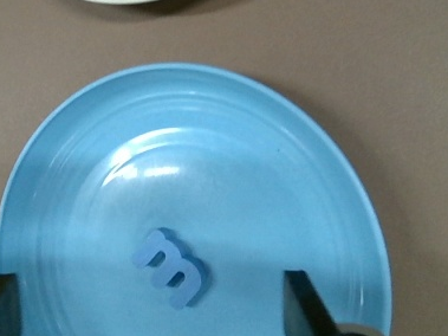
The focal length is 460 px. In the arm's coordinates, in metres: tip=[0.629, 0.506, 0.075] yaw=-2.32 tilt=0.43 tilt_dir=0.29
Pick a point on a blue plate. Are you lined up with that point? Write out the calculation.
Blue plate: at (188, 152)
Spot straight below the gripper: (214, 241)
Offset right in the image: about -0.013 m
Offset up in the image: about 0.046 m
Image right, in the arm's axes = (cos(yaw), sin(yaw)) = (cos(-2.32), sin(-2.32)) = (-0.681, -0.732)
Image up, in the arm's axes = (-sin(yaw), cos(yaw)) = (0.732, -0.681)
Move = offset right * image right + offset up * image up = -0.013 * (-0.681, -0.732) + 0.046 * (0.732, -0.681) = (0.043, -0.022) m
New position = tip + move = (0.629, 0.506) + (0.043, -0.022) = (0.672, 0.484) m
Length of the move = sqrt(0.043^2 + (-0.022)^2) = 0.048 m
Lined up (within 0.02 m)? 0.048 >= 0.02, so no
